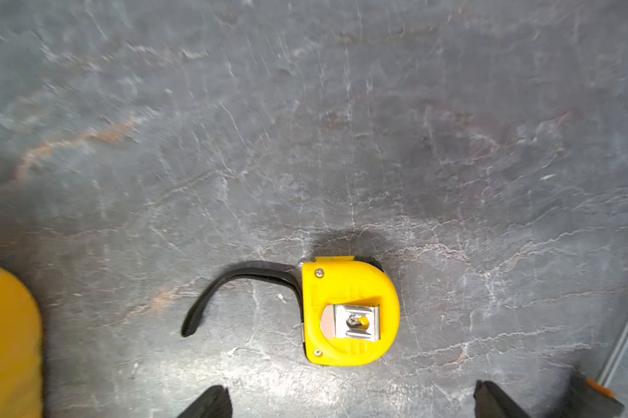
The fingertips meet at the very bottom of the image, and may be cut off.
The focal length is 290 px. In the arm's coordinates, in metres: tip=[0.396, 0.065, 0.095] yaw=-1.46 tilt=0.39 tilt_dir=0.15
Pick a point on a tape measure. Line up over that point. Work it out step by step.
Tape measure: pixel (345, 293)
Spot straight below the gripper: (353, 335)
Error right in the image ~ -0.005 m
Error up in the image ~ 0.022 m
Image right, in the arm's axes = (cos(yaw), sin(yaw)) = (cos(-1.46), sin(-1.46)) = (0.111, -0.994)
Image up, in the arm's axes = (-sin(yaw), cos(yaw)) = (0.994, 0.111)
Move = error right * image right + error up * image up = -0.005 * (0.111, -0.994) + 0.022 * (0.994, 0.111) = (0.021, 0.007) m
Goal = tip + move = (0.396, 0.065) + (0.021, 0.007) = (0.417, 0.072) m
Distance to move = sqrt(0.021**2 + 0.007**2) = 0.022 m
Lined up before the move (within 0.02 m)? 0.022 >= 0.02, so no
